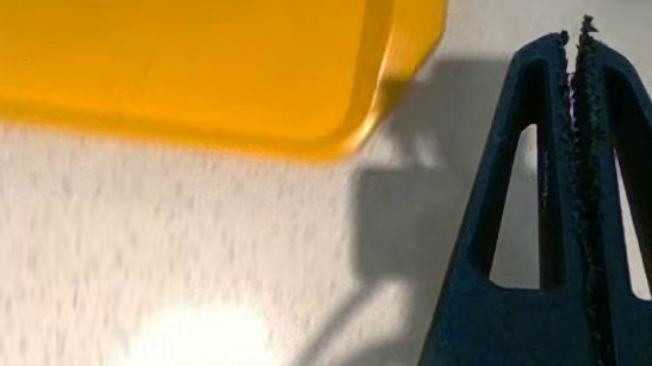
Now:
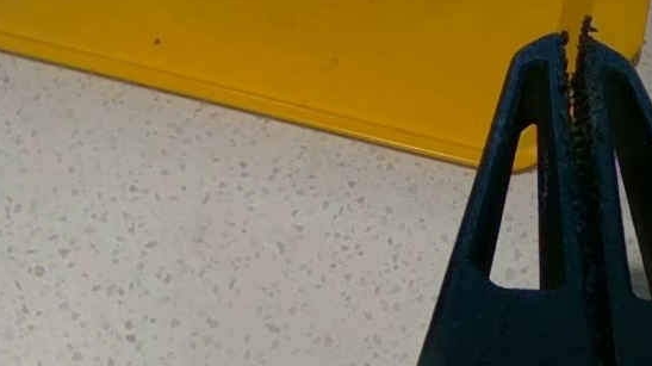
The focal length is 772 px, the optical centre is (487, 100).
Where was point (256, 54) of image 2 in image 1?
[60, 65]
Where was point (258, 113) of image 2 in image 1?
[72, 131]
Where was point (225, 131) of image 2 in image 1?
[41, 152]
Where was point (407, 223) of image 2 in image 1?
[238, 219]
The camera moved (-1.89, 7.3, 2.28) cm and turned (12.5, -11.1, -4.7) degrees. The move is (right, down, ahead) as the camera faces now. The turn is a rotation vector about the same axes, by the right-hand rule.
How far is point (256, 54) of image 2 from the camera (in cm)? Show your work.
Match in image 1: (60, 65)
Lens distortion: small
With the camera's turn undone = (60, 65) rotated by (-12.5, 11.1, 4.7) degrees = (233, 204)
Disparity in y = 204 − 54 = 150 px
Pixels from centre = 204 − 100 = 104 px
Depth = (focal length × move down − pixels from centre × move ahead) / disparity = (772 × 7.3 − 104 × 2.28) / 150 = (5635.6 − 237.12) / 150 = 5398.48 / 150 = 36.0 cm
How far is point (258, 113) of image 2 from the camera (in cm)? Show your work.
Match in image 1: (72, 131)
Lens distortion: small
With the camera's turn undone = (72, 131) rotated by (-12.5, 11.1, 4.7) degrees = (233, 268)
Disparity in y = 268 − 113 = 155 px
Pixels from centre = 268 − 100 = 168 px
Depth = (focal length × move down − pixels from centre × move ahead) / disparity = (772 × 7.3 − 168 × 2.28) / 155 = (5635.6 − 383.04) / 155 = 5252.56 / 155 = 33.9 cm
